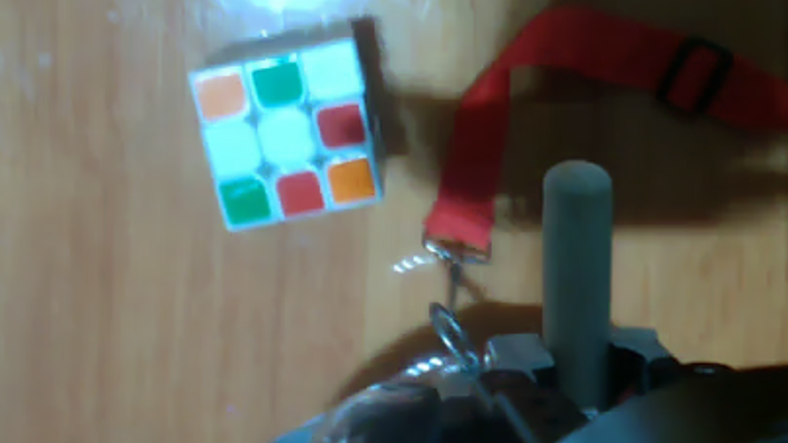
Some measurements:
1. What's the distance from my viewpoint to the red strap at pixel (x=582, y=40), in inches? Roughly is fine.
About 13 inches.
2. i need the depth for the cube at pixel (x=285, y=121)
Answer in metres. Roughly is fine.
About 0.29 metres.
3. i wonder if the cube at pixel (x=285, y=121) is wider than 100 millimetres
No.
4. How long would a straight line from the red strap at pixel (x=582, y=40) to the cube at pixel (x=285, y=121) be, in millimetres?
About 119 millimetres.
